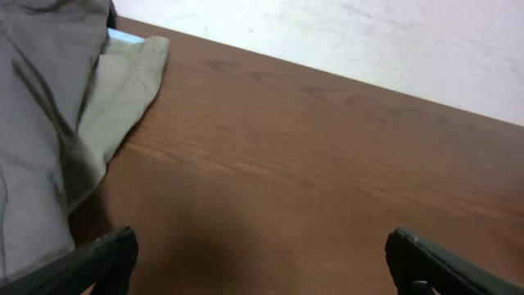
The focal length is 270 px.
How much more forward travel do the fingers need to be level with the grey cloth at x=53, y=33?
Approx. 25.7 cm.
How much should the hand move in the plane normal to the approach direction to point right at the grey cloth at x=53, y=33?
Needs 24.1 cm left and 5.7 cm up to point at the grey cloth at x=53, y=33.
